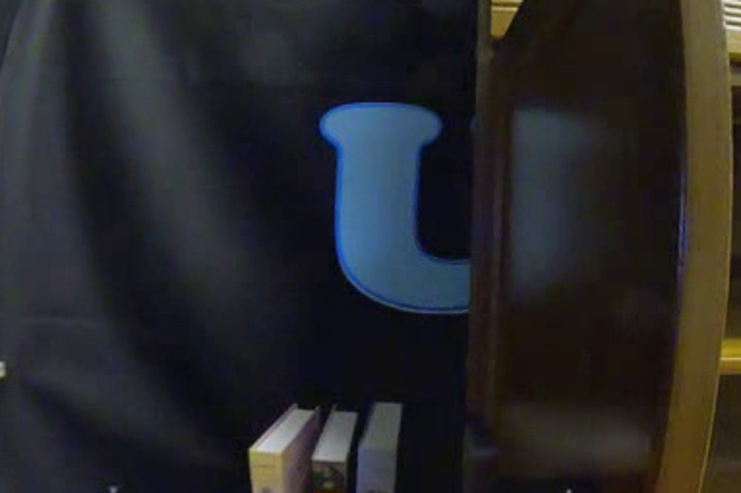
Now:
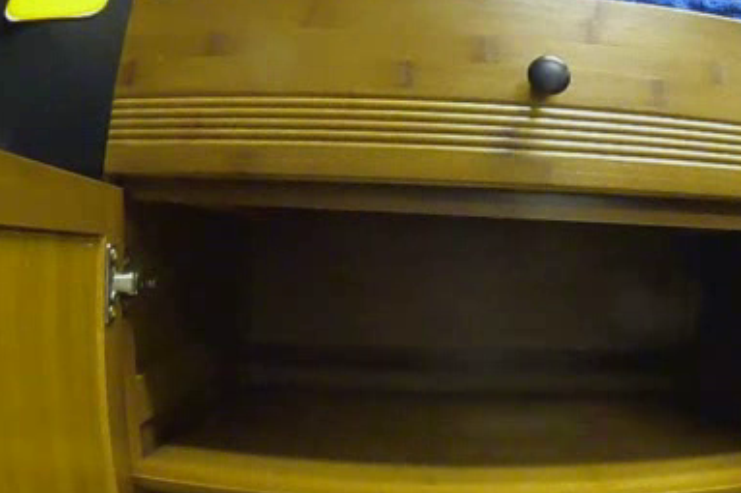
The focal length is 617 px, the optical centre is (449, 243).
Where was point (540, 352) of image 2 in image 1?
out of view
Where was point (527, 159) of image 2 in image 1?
out of view
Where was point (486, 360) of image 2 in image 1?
hidden
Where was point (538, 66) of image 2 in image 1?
out of view
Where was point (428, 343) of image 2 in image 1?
hidden
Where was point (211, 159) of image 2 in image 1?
hidden
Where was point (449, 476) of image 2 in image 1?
out of view
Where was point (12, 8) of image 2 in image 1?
out of view
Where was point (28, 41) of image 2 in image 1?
out of view
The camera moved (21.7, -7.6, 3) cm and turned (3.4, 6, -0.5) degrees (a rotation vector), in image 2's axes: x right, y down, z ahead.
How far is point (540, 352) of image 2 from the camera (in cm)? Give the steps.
In image 1: out of view, so can't triangulate
Depth by eye ≈ 75.6 cm
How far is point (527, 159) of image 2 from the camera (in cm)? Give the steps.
In image 1: out of view, so can't triangulate
Depth by eye ≈ 37.8 cm
